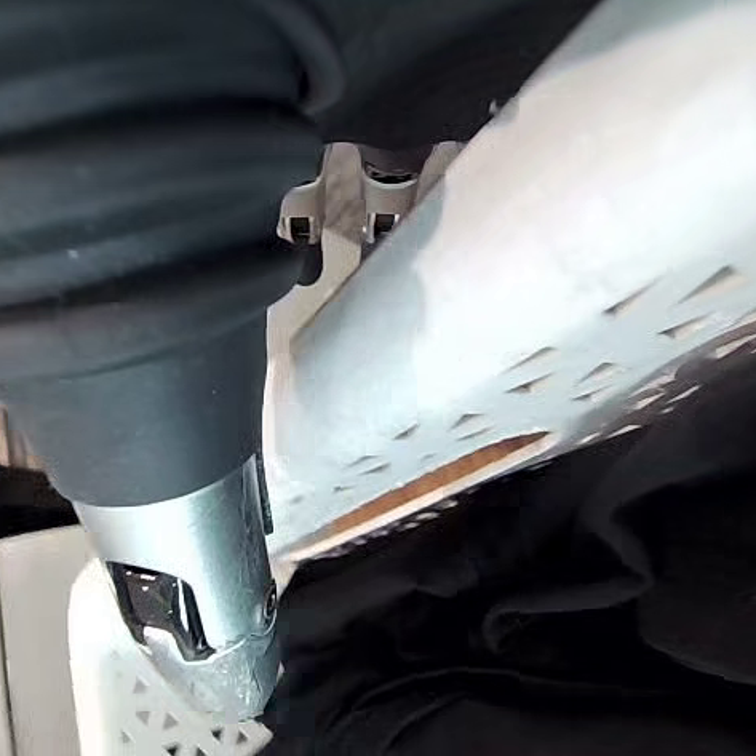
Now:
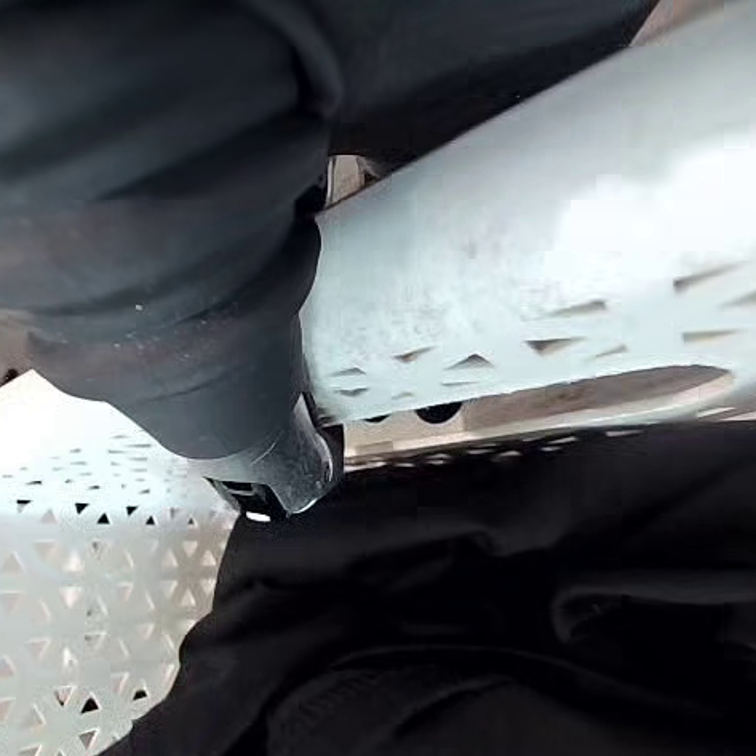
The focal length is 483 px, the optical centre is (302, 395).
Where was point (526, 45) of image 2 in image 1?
on the gripper
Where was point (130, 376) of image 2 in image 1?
moved
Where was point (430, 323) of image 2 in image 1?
moved
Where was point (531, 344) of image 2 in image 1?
moved
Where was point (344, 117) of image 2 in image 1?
on the gripper
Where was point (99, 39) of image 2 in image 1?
on the gripper
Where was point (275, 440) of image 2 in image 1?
on the gripper
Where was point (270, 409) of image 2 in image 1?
on the gripper
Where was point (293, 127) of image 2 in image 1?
on the gripper
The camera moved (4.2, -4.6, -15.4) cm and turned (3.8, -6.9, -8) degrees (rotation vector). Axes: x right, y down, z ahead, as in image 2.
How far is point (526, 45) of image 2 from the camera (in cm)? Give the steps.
Same point in image 1: it moves with the camera, so can't triangulate
Estimated depth: about 6.8 cm
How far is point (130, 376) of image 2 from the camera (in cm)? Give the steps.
Same point in image 1: it moved, so can't triangulate
Estimated depth: about 6.8 cm
